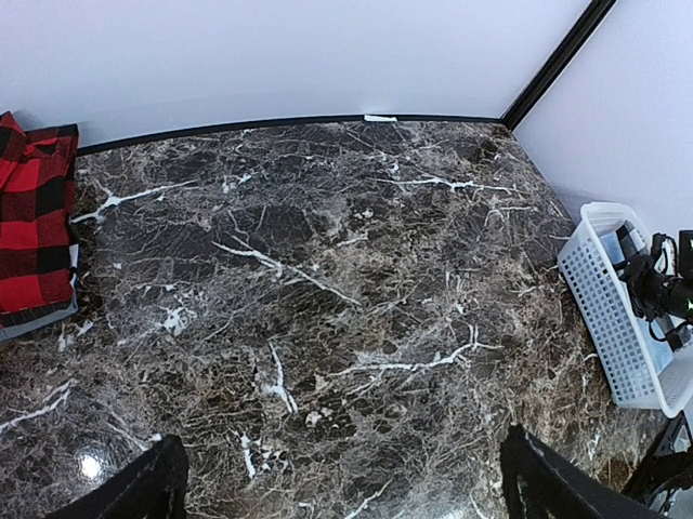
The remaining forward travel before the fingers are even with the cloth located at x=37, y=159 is 0.231 m.
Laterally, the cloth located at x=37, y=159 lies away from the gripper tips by 0.304 m left.
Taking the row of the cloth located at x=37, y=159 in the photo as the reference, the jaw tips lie below it.
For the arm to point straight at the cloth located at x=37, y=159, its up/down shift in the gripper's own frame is 0.067 m up.
